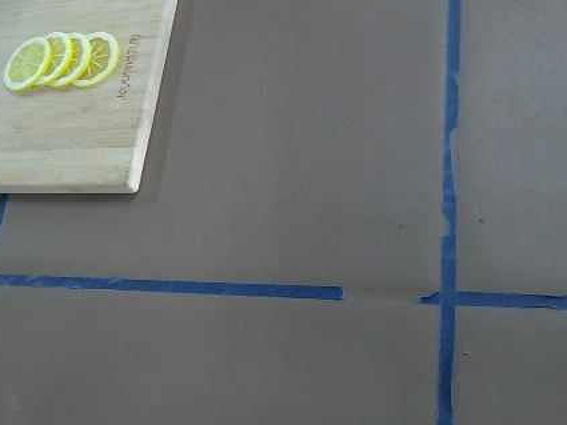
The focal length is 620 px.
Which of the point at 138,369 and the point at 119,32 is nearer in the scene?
the point at 138,369

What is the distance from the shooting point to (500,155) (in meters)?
0.460

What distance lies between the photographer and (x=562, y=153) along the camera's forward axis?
0.450 m

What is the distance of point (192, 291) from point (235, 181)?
97mm

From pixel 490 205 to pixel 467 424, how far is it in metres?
0.151

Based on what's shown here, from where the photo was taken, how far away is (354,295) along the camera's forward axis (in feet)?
1.462

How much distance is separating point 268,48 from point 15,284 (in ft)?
0.997

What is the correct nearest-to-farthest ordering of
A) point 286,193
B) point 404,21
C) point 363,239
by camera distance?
1. point 363,239
2. point 286,193
3. point 404,21

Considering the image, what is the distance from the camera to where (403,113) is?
0.493 meters

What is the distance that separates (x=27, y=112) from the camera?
0.574 m

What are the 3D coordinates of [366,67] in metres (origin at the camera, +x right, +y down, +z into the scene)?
(0.067, -0.119, 0.518)

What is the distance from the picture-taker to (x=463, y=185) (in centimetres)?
45.8

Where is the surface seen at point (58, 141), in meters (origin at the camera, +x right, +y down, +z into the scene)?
(-0.205, -0.064, 0.551)

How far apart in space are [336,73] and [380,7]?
7.1cm

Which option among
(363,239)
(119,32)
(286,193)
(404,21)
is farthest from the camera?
(119,32)

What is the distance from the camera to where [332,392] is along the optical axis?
422 mm

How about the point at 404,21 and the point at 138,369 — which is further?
the point at 404,21

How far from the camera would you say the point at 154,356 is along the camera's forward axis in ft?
1.521

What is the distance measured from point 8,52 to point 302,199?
352 millimetres

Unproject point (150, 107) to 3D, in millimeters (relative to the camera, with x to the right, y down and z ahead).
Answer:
(-118, -93, 545)

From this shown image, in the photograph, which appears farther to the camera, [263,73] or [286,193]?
[263,73]

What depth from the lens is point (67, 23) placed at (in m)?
0.606

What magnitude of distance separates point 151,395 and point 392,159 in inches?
10.07
